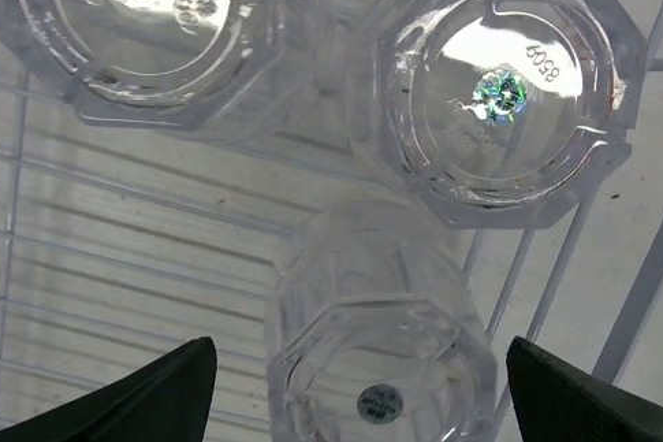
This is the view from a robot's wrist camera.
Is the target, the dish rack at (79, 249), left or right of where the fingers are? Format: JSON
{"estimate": "left"}
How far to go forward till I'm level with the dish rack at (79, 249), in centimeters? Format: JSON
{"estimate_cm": 8.0}
